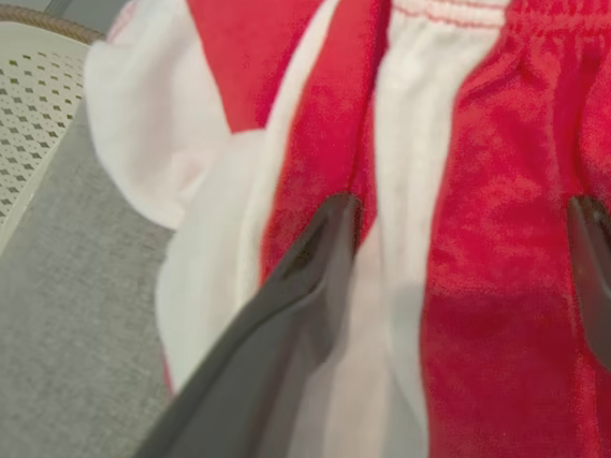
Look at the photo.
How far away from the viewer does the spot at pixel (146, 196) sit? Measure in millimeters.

about 127mm

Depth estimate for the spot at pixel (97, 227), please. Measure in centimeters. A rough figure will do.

about 15cm

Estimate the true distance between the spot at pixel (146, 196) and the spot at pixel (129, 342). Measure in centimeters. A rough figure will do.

about 4cm

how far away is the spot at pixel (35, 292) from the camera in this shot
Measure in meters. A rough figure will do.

about 0.15m

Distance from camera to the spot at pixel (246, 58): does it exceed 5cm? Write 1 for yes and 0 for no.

1

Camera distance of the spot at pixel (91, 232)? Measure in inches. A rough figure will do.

about 6in

